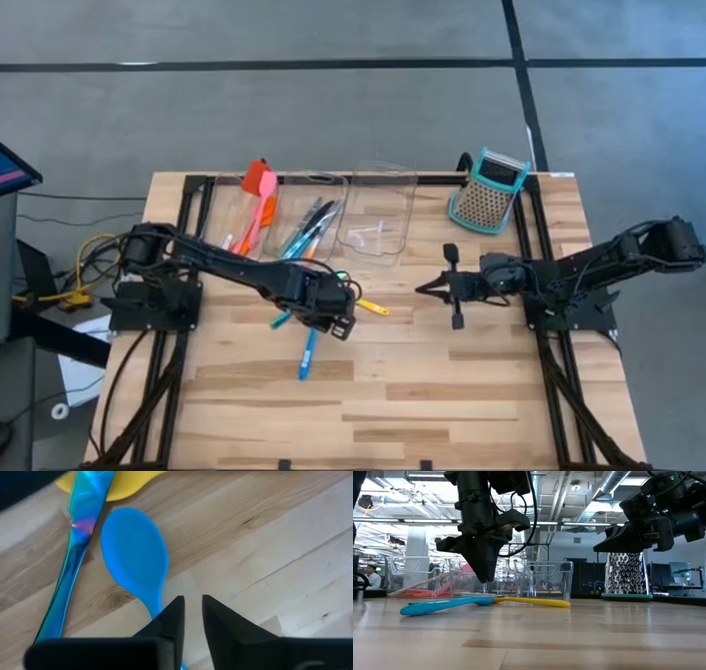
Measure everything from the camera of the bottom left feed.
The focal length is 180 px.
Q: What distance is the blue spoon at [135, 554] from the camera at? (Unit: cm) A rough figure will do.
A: Approximately 12 cm.
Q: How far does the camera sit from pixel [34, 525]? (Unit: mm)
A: Approximately 119 mm.
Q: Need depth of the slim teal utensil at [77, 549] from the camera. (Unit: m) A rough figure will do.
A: Approximately 0.12 m.
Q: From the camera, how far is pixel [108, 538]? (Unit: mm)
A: Approximately 117 mm.
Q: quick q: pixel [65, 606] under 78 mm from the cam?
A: No.
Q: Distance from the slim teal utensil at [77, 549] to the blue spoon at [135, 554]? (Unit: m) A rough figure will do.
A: Approximately 0.04 m.
